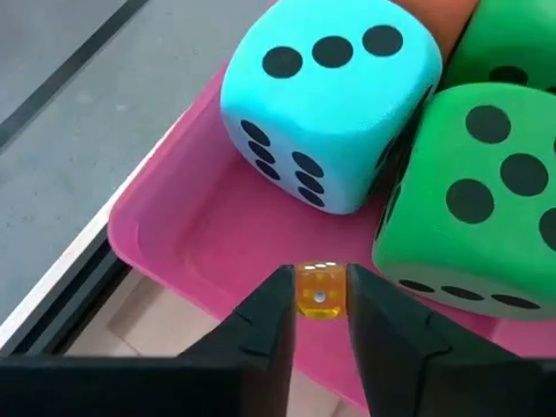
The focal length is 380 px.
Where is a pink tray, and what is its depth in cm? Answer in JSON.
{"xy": [209, 226], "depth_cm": 22.0}
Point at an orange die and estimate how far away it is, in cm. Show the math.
Location: (320, 276)
Opposite edges: (320, 262), (320, 317)
Span in pixels = 317 - 262 = 55 px
Actual span ~ 1.6 cm
Distance = focal length * actual span / span in pixels = 380 * 1.6 / 55 = 11.1 cm
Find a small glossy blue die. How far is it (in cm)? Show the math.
Location: (335, 70)
Opposite edges: (245, 37), (398, 133)
Span in pixels = sqrt((398 - 245)**2 + (133 - 37)**2) = 181 px
Actual span ~ 7.8 cm
Distance = focal length * actual span / span in pixels = 380 * 7.8 / 181 = 16.4 cm
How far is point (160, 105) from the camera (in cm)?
128.4
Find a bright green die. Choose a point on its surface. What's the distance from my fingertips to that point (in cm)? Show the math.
Where the fingertips would meet: at (322, 277), depth ~ 11.0 cm
Bright green die: at (499, 241), depth ~ 12.7 cm
Forward = object depth - fingertip depth = 12.7 - 11.0 = 1.7 cm
Right of the fingertips ~ 6.2 cm
Down from the fingertips ~ -0.9 cm
Straight-line distance = sqrt(forward**2 + right**2 + down**2) = sqrt(1.7**2 + 6.2**2 + (-0.9)**2) = 6.5 cm
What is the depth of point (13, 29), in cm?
146.5
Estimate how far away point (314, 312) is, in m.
0.105
